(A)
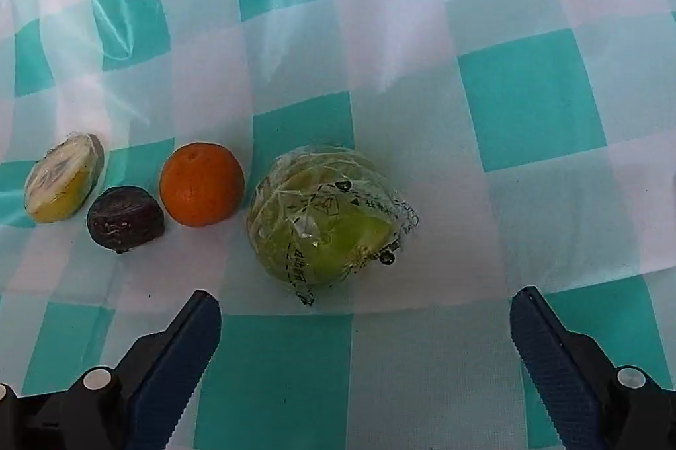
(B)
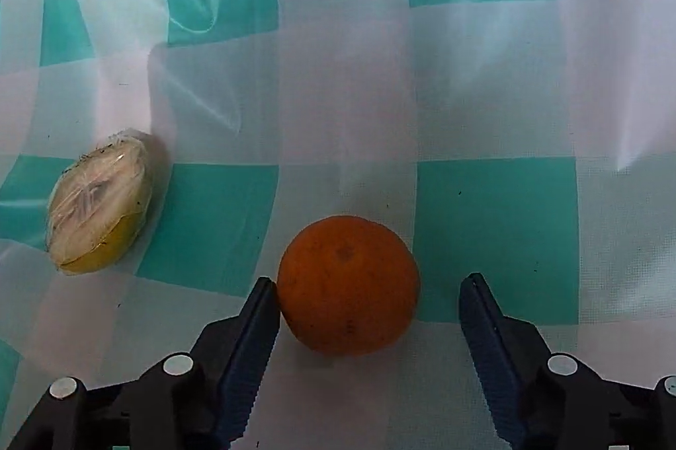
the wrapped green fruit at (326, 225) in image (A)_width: 6 cm
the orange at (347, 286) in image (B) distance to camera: 10 cm
